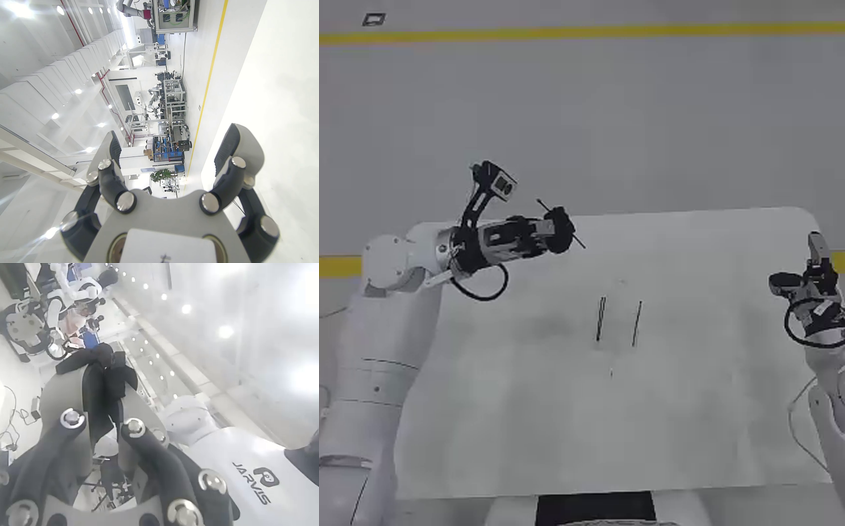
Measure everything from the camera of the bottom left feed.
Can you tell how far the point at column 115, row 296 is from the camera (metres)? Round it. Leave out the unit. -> 6.61
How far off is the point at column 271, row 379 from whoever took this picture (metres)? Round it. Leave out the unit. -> 5.23
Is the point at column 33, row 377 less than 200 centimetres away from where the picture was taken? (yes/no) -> No.
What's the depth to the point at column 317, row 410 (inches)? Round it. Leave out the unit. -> 191
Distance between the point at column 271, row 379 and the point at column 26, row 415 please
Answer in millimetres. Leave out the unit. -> 4871
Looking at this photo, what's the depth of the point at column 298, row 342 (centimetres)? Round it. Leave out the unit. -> 454
